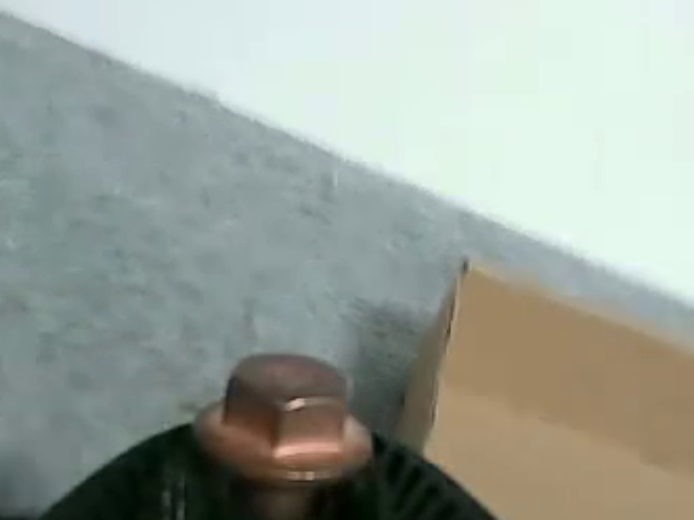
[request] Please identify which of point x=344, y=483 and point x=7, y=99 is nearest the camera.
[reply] point x=344, y=483
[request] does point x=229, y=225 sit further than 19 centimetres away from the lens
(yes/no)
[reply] yes
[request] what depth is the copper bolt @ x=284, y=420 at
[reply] ~11.4 centimetres
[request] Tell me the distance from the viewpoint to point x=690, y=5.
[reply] ~41.7 centimetres
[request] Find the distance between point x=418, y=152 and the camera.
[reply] ~48.8 centimetres
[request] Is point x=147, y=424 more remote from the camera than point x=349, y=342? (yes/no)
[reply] no
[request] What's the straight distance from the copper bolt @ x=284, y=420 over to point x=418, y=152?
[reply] ~38.5 centimetres
